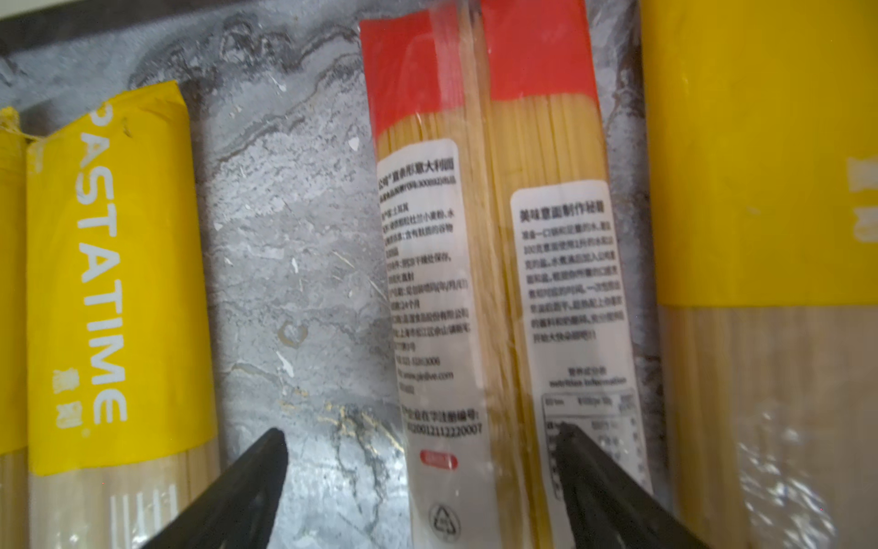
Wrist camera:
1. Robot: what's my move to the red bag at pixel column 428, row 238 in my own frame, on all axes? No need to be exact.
right: 0 centimetres / up: 5 centimetres / forward: 4 centimetres
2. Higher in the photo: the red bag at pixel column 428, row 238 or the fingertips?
the red bag at pixel column 428, row 238
